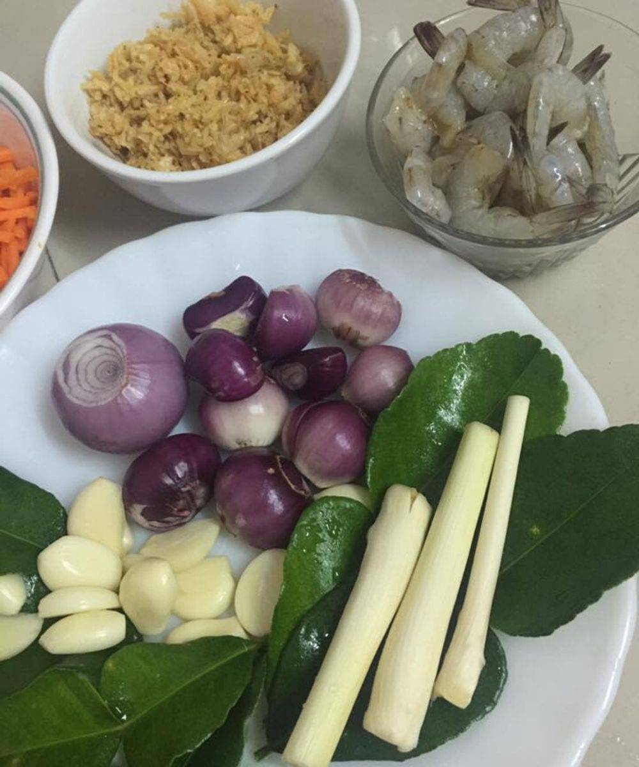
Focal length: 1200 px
A straight line from the green leaf near (354, 734) to the lemongrass stalk near (431, 597) would be 5 cm long.
Between the peeled garlic clove near (260, 591) and the spot at (606, 629), the distance is 12 cm.
From the lens, the lemongrass stalk near (431, 597) is about 41 cm away.
Out of the spot at (206, 52) and the green leaf near (354, 734), closest to the camera is the green leaf near (354, 734).
From the look of it, the peeled garlic clove near (260, 591) is 44 cm from the camera.
The distance from the raw shrimp near (498, 219) to the spot at (595, 202) is 4 cm.
The large red onion near (119, 388) lies at a distance from the spot at (206, 52) of about 15 cm.
